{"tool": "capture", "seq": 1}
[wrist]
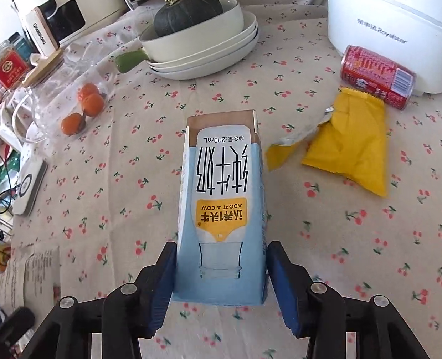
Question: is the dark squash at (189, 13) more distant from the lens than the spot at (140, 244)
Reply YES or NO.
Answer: YES

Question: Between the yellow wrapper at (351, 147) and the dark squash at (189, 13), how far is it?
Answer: 0.240 m

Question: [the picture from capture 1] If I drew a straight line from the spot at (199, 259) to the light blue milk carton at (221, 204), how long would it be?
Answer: 0.028 m

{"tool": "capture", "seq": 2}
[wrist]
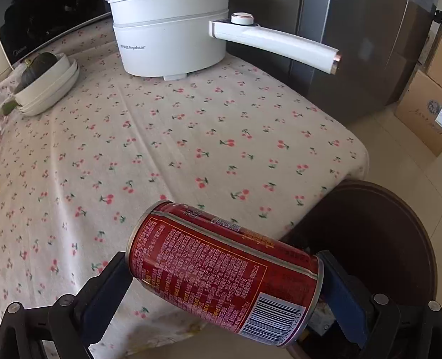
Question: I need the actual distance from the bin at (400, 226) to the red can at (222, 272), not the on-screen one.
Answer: 0.313 m

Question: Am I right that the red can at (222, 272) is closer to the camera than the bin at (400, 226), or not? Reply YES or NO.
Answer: YES

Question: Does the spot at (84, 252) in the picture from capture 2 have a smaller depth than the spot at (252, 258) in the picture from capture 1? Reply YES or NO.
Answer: NO

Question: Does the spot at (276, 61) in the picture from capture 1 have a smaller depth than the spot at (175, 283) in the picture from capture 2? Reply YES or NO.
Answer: NO

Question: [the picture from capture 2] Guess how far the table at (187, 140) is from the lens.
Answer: 0.262 m

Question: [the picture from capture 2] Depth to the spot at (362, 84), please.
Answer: 0.528 m

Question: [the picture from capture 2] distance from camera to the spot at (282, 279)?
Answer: 0.082 m

